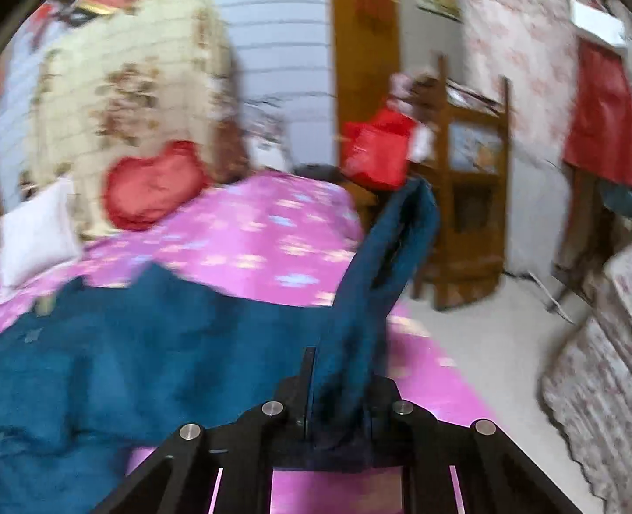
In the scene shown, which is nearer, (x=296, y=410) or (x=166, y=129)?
(x=296, y=410)

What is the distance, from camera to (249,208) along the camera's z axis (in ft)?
2.16

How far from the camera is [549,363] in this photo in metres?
0.66

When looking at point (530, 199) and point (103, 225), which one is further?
point (530, 199)

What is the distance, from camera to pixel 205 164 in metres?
0.91

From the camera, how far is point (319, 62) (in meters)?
0.94

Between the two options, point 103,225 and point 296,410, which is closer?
point 296,410

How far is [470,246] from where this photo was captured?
91.5 centimetres

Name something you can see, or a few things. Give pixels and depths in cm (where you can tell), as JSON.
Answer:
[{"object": "lifted sleeve", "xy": [385, 278]}, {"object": "wooden shelf", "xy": [472, 186], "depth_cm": 88.7}, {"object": "red bag", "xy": [376, 151], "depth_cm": 90.0}]

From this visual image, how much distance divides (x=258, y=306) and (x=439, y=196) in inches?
30.08

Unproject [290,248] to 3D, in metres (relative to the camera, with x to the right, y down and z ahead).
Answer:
(-0.046, -0.016, 0.490)

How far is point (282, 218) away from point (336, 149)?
72.9cm

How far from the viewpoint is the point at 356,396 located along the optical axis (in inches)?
3.27

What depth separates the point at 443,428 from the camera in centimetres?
6.1

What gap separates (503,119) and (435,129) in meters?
0.35

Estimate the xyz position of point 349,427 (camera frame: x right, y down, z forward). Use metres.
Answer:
(0.011, 0.057, 0.077)

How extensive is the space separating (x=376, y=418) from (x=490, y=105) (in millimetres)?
1140

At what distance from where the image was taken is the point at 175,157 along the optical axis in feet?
2.86
